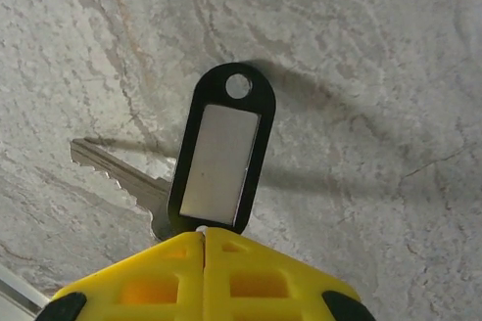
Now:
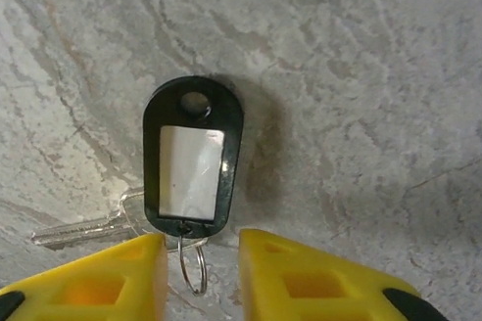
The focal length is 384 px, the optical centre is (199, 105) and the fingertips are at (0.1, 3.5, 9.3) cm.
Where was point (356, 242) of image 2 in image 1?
[359, 227]
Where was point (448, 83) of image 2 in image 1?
[431, 85]
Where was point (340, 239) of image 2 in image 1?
[346, 224]
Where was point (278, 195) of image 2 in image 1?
[294, 180]
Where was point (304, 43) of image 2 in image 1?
[318, 50]
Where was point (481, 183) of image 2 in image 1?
[463, 173]
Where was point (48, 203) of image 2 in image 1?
[98, 183]
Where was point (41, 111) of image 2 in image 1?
[105, 100]
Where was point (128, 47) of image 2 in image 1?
[182, 49]
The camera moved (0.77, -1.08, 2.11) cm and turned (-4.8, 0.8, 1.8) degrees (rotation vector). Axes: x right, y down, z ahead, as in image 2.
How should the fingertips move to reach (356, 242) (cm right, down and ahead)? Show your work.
Match in image 1: (359, 227)
Lens distortion: small
With the camera's turn undone = (359, 227) rotated by (4.8, -0.8, -1.8) degrees = (352, 187)
Disparity in y = 187 - 242 = -55 px
Pixels from centre = 187 - 105 = 82 px
Depth = (focal length * move down - pixels from centre * move ahead) / disparity = (384 * (-1.08) - 82 * 2.11) / (-55) = (-414.72 - 173.02) / (-55) = -587.74 / (-55) = 10.7 cm
Right of the camera = (x - centre x) * depth / focal length = (356 - 199) * 10.7 / 384 = 4.4 cm
Down from the camera = (y - centre y) * depth / focal length = (242 - 105) * 10.7 / 384 = 3.8 cm
From the fingertips = (right, down, depth) - fingertips = (4.4, 3.8, 10.7) - (0.1, 3.5, 9.3) = (4.3, 0.3, 1.4) cm
Between the fingers? maybe
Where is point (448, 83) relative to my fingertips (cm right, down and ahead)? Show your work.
Match in image 1: (431, 85)
Lens distortion: small
With the camera's turn undone = (431, 85) rotated by (4.8, -0.8, -1.8) degrees = (424, 46)
Disparity in y = 46 - 83 = -37 px
Pixels from centre = 46 - 105 = -59 px
Depth = (focal length * move down - pixels from centre * move ahead) / disparity = (384 * (-1.08) - (-59) * 2.11) / (-37) = (-414.72 - (-124.49)) / (-37) = -290.23 / (-37) = 7.8 cm
Right of the camera = (x - centre x) * depth / focal length = (448 - 199) * 7.8 / 384 = 5.1 cm
Down from the camera = (y - centre y) * depth / focal length = (83 - 105) * 7.8 / 384 = -0.4 cm
From the fingertips = (right, down, depth) - fingertips = (5.1, -0.4, 7.8) - (0.1, 3.5, 9.3) = (5.0, -3.9, -1.5) cm
Between the fingers? no
